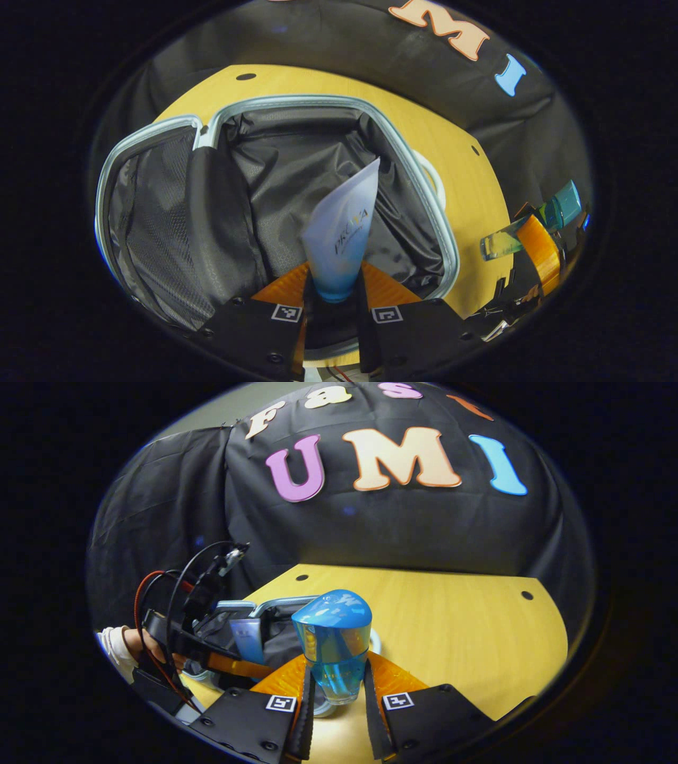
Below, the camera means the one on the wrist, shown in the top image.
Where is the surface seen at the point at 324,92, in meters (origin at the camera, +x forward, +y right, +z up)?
(0.342, -0.036, 0.278)

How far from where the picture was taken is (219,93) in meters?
0.245

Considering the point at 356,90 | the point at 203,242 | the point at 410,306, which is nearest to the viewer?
the point at 410,306

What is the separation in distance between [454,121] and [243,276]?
81.9cm

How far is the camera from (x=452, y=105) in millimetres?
460

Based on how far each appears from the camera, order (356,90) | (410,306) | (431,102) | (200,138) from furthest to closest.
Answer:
(431,102), (356,90), (200,138), (410,306)

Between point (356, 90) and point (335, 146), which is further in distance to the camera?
point (356, 90)

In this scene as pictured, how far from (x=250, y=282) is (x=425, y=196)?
20.3cm

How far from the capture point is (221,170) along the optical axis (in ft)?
0.418

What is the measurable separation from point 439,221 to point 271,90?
42.0 centimetres

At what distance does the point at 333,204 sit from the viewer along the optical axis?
0.078m

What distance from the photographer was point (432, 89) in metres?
0.414

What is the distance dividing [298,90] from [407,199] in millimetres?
350

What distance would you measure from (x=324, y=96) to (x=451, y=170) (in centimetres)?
36.9

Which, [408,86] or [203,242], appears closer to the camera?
[203,242]

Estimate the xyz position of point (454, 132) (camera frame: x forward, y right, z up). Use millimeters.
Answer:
(517, 458, 279)

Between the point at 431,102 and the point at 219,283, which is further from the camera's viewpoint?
the point at 431,102

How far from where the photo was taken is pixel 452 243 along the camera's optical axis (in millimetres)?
159

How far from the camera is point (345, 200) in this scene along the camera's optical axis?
7.9 centimetres

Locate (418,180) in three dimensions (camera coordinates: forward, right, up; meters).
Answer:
(0.189, 0.096, 0.020)

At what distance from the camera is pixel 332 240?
0.268 feet

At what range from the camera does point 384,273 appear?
0.370 feet

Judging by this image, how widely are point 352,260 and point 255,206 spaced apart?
12.9cm
